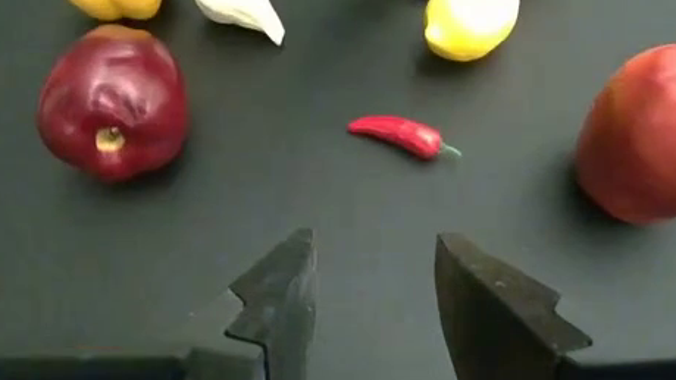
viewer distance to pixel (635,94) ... 20.6cm.
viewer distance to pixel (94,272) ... 24.0cm.
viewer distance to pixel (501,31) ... 28.3cm.
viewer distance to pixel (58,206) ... 25.8cm.
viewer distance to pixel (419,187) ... 26.4cm.
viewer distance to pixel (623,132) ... 21.0cm.
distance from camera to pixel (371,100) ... 29.3cm.
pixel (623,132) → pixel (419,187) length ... 10.1cm.
